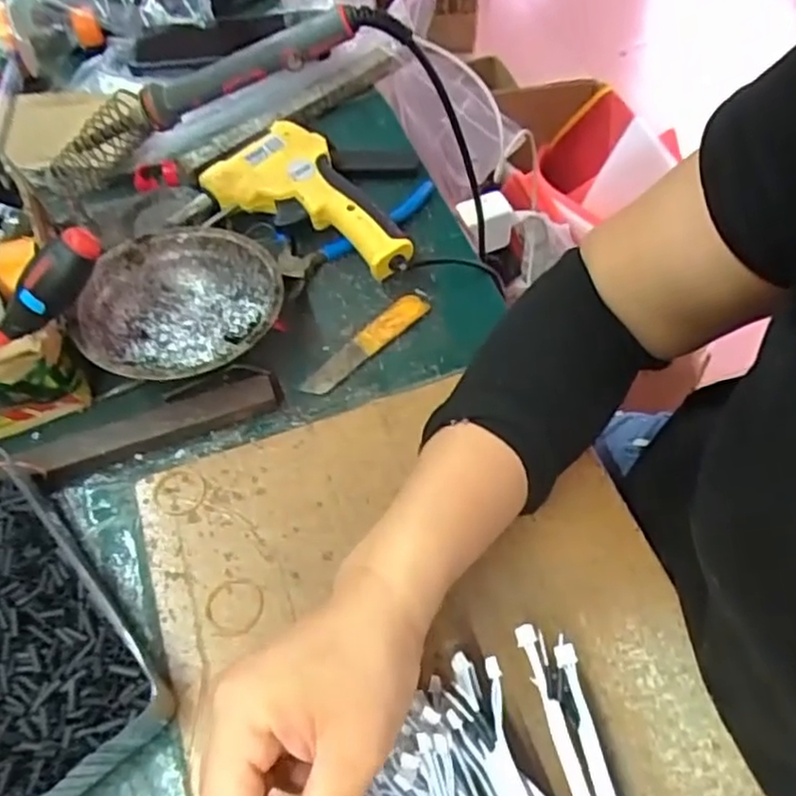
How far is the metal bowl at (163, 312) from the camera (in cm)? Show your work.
Opposite edges: (75, 304), (283, 303)
Real size parallel to the image plane ≈ 13.2 cm
Apparent size = √((283 − 75)² + (304 − 303)²) = 208 px
Focal length ≈ 690 px
Depth = focal length × real size ÷ apparent size = 690 × 13.2 ÷ 208 = 43.8 cm
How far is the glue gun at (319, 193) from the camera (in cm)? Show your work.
Opposite edges: (210, 166), (413, 256)
Real size parallel to the image plane ≈ 15.8 cm
Apparent size = √((413 − 210)² + (256 − 166)²) = 222 px
Depth = focal length × real size ÷ apparent size = 690 × 15.8 ÷ 222 = 49.1 cm
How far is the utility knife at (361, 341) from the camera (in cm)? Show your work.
Opposite edges: (305, 393), (423, 297)
Real size parallel to the image plane ≈ 9.9 cm
Apparent size = √((423 − 305)² + (393 − 297)²) = 152 px
Depth = focal length × real size ÷ apparent size = 690 × 9.9 ÷ 152 = 44.9 cm
